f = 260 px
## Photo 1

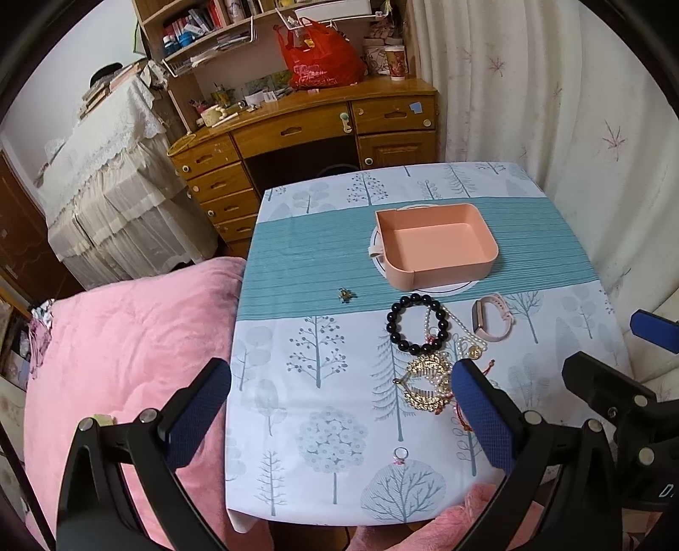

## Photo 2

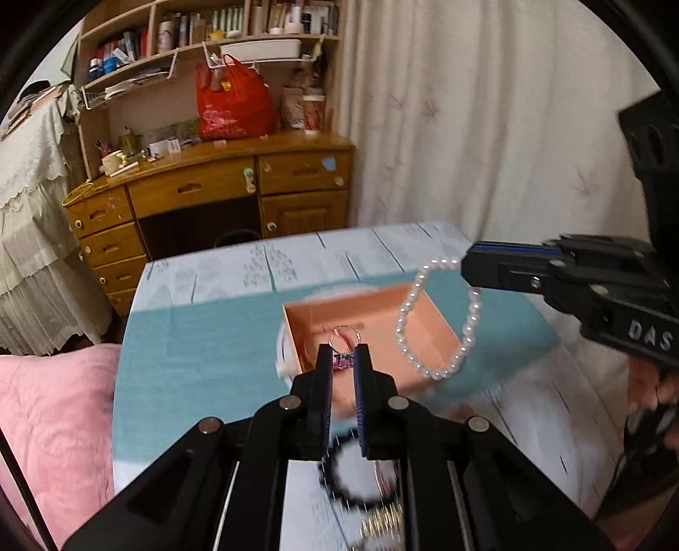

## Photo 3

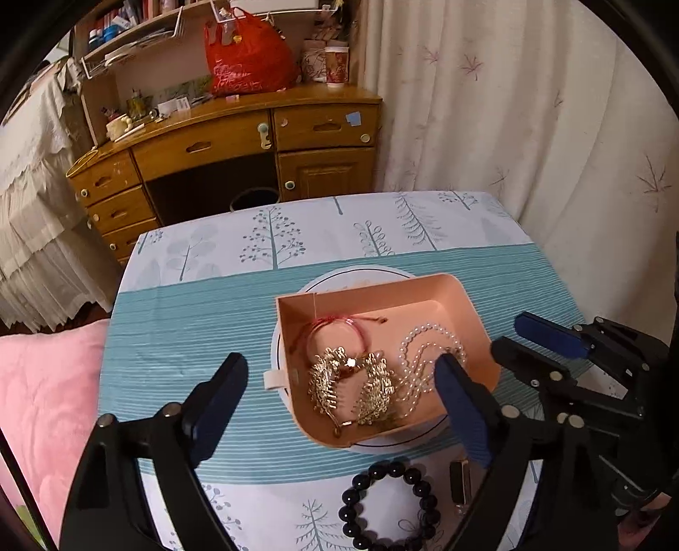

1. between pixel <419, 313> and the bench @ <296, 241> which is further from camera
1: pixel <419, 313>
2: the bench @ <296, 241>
2
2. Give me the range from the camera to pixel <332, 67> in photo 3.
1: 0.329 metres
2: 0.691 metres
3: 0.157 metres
2
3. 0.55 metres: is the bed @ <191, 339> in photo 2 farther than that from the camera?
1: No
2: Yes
1
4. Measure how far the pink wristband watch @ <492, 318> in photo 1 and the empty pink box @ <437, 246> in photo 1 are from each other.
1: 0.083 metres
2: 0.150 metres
2
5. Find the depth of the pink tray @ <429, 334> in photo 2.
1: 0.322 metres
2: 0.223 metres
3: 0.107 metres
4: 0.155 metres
1
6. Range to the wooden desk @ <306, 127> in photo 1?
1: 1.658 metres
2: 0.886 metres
2
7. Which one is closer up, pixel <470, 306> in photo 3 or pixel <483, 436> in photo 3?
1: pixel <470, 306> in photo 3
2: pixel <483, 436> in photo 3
2
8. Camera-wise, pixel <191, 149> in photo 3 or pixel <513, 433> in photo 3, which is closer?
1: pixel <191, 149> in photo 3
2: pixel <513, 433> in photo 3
2
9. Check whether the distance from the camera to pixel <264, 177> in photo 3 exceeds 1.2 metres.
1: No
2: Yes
1
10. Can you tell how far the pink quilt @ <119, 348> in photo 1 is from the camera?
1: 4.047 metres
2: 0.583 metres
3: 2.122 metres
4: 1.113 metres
2
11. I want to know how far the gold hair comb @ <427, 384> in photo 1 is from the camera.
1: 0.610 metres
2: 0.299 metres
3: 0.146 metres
2
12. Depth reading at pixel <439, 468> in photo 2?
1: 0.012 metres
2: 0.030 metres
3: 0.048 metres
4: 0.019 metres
3
